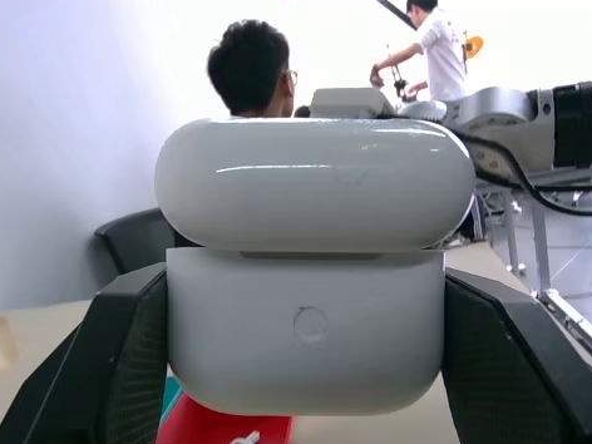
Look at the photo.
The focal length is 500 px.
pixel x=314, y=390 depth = 9 centimeters.
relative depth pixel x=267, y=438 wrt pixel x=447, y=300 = 25 centimeters.
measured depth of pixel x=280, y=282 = 9 centimeters.
